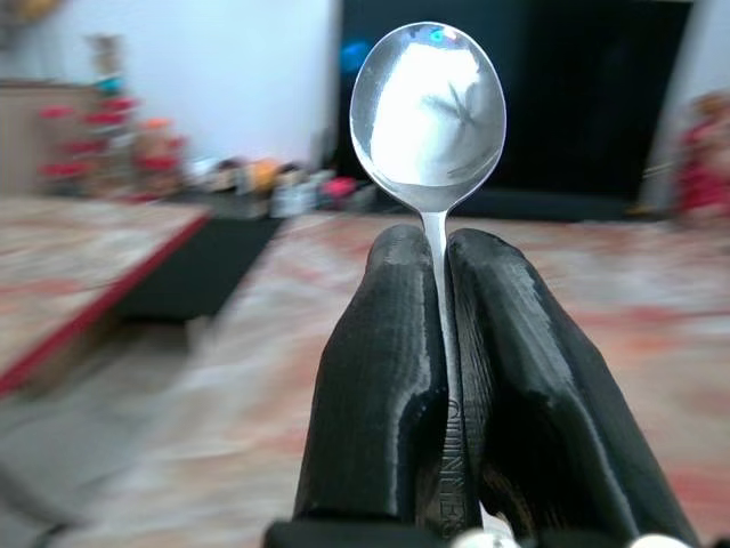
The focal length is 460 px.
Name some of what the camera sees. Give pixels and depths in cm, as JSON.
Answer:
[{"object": "shiny steel spoon", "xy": [428, 109], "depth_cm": 11.6}]

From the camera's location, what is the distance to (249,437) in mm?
283

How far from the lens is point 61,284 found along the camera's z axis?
484mm

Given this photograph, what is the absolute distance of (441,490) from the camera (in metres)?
0.066

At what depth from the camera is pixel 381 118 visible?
0.386 ft

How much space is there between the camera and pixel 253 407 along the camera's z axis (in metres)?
0.311

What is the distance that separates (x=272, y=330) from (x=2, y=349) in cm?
21.3

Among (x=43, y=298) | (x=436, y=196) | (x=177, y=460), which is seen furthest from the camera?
(x=43, y=298)

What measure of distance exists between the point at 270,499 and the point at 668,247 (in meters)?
0.861

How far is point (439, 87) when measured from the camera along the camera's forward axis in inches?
4.54

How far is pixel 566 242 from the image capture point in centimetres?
81.9

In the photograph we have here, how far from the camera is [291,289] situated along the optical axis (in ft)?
1.635

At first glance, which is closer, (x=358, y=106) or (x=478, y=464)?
(x=478, y=464)

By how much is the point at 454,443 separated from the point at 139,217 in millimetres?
877

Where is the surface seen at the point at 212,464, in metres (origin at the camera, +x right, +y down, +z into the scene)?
(-0.087, 0.112, 0.263)

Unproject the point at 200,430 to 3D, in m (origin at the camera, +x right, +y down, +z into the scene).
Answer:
(-0.103, 0.102, 0.289)

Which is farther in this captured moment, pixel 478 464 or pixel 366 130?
pixel 366 130

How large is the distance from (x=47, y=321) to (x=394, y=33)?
0.431 metres
